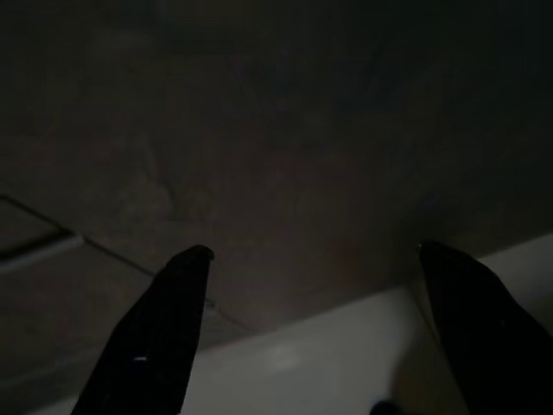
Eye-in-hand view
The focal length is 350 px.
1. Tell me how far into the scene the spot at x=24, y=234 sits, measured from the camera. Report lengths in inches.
8.7 in.
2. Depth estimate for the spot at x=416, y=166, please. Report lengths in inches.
10.9 in.
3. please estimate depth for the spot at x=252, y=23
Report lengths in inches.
5.2 in.
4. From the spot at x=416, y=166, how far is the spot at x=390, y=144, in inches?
2.0 in.
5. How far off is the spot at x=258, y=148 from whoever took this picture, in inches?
8.1 in.
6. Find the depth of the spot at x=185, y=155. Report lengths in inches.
7.6 in.
